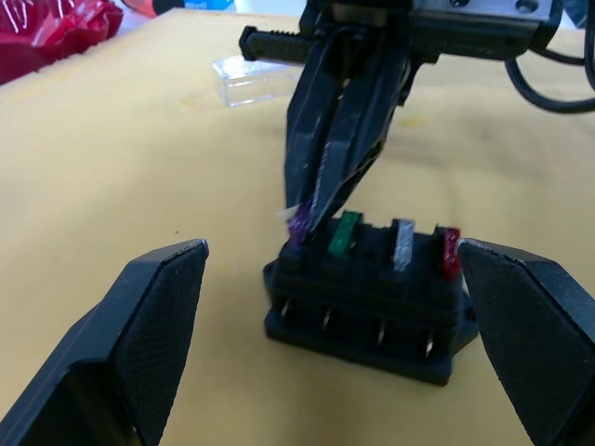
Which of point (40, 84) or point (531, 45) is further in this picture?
point (40, 84)

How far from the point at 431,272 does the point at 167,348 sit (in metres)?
0.089

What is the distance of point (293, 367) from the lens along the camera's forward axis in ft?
0.417

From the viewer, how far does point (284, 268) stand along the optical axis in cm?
13.0

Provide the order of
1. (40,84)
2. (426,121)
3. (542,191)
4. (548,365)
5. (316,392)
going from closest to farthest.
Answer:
(548,365)
(316,392)
(542,191)
(426,121)
(40,84)

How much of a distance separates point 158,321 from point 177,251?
21 millimetres

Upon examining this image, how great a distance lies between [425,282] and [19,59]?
1.332 feet

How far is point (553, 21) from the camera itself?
115 mm

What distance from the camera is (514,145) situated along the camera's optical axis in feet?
0.732

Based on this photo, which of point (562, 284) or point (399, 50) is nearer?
point (562, 284)

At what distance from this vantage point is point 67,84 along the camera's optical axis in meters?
0.312

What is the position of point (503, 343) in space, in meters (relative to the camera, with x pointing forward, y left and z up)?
(0.079, -0.045, -0.026)

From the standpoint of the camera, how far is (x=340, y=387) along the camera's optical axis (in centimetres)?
12.1

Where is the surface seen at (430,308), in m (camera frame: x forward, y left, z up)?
(0.117, -0.043, -0.027)

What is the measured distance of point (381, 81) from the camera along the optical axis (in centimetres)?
12.4

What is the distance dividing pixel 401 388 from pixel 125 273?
0.315 ft

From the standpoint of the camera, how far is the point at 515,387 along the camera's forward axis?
0.074m
